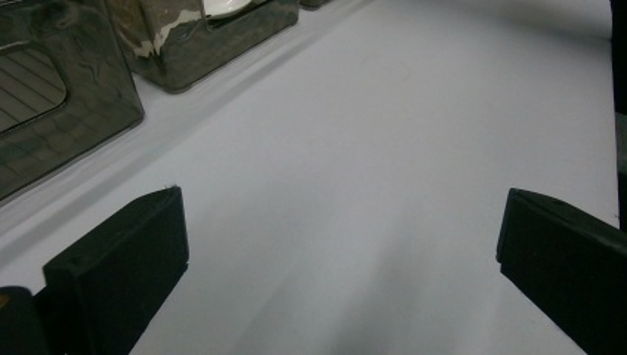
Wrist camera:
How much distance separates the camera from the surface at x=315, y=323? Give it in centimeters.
Somewhere near 13.3 centimeters.
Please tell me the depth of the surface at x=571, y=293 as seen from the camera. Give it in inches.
It's roughly 2.6 inches from the lens.
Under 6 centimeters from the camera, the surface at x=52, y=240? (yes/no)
no
